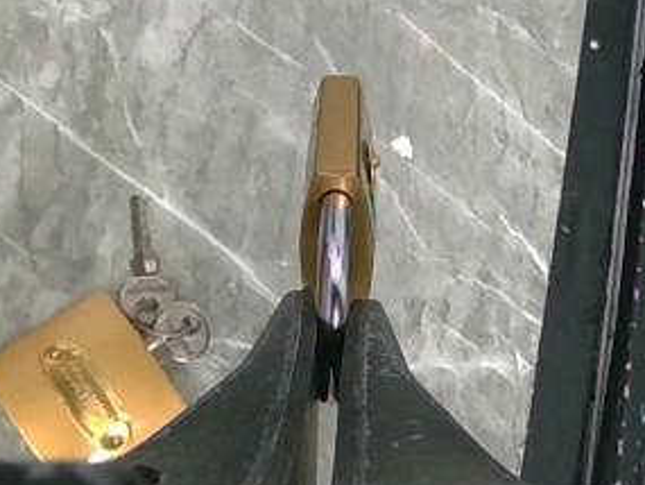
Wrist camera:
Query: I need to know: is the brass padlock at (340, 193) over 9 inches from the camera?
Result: no
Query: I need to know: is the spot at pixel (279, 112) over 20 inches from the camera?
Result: no
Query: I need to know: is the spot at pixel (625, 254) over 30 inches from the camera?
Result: no
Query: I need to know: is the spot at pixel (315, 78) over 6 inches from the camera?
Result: yes
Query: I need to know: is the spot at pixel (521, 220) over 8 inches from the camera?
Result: yes
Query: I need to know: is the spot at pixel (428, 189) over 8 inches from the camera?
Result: yes
